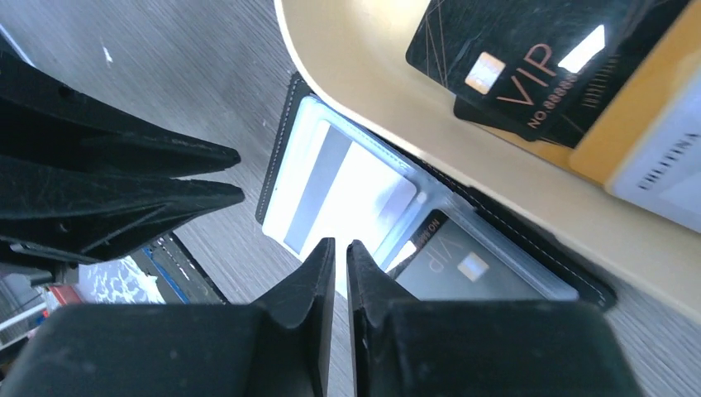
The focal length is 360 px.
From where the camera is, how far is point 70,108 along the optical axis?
143 mm

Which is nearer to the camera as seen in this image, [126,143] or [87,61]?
[126,143]

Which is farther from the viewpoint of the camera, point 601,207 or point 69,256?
point 69,256

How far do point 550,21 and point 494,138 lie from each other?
1.44 inches

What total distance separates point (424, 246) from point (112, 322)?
0.130m

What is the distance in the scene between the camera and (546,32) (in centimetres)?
10.0

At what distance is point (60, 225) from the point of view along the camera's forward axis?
155mm

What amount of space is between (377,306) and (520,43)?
0.087 metres

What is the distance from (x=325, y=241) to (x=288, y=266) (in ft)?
0.334

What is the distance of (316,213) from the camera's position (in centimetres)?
18.6

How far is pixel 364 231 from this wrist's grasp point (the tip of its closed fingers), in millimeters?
24

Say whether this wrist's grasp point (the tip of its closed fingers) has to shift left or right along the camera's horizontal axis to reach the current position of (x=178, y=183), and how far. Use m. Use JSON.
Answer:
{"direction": "left", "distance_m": 0.076}

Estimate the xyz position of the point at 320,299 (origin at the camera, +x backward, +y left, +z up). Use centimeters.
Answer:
(-9.0, 0.6, -2.4)

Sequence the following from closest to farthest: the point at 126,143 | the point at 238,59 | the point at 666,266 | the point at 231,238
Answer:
the point at 666,266 < the point at 126,143 < the point at 238,59 < the point at 231,238

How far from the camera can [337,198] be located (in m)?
0.173

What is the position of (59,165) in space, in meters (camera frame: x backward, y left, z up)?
(-0.158, 0.128, 0.017)

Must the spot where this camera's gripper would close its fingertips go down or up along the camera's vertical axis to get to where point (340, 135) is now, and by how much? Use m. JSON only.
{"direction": "up", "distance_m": 0.048}

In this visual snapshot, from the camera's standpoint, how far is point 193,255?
12.41 inches

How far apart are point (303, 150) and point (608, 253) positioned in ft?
0.418

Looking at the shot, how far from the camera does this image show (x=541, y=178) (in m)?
0.106

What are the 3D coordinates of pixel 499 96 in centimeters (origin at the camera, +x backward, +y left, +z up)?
(-11.4, -4.9, 3.4)

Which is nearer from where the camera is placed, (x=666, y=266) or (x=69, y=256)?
(x=666, y=266)

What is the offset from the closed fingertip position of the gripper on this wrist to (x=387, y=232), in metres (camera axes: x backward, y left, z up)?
(-0.012, -0.022, 0.005)

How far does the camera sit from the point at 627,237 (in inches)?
3.66

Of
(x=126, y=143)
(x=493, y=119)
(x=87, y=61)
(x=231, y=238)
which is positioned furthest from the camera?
(x=87, y=61)

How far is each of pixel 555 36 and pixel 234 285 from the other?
26.8 cm

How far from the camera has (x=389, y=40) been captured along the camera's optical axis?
0.129m
